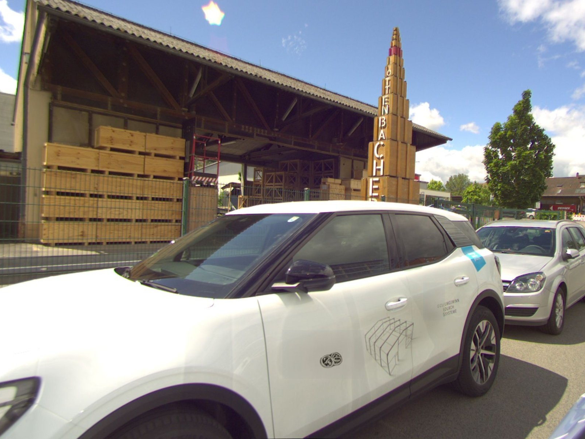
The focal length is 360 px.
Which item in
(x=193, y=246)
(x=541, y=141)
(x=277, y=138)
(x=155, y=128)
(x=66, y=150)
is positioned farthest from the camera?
(x=541, y=141)

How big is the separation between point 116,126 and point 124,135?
908 millimetres

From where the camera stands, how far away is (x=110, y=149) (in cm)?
1227

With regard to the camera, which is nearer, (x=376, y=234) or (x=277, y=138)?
(x=376, y=234)

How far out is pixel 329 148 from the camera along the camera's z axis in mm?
18606

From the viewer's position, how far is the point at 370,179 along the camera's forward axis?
400 inches

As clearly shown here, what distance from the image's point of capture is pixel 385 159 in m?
9.94

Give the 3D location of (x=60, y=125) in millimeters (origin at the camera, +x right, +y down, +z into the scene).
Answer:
(-7153, -2786, 11388)

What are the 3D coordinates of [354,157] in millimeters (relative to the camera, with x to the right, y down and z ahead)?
(3383, -3255, 19732)

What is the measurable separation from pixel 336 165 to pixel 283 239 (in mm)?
16052

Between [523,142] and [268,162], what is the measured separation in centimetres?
1728

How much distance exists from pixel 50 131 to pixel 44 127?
0.21 metres

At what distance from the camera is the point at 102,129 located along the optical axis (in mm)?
11358

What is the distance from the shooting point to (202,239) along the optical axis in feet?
9.23

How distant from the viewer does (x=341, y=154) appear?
19.1 m

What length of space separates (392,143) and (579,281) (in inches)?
221

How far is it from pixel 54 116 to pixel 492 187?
23924 mm

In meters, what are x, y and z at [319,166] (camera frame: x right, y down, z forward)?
(1.99, -3.71, 26.18)

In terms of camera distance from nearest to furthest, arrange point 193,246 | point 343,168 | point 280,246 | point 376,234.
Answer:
point 376,234, point 193,246, point 280,246, point 343,168

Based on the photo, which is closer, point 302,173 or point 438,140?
point 438,140

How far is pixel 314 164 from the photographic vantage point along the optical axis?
27388 millimetres

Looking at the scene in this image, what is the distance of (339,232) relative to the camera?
2.45 m

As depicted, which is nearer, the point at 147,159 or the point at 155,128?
the point at 147,159
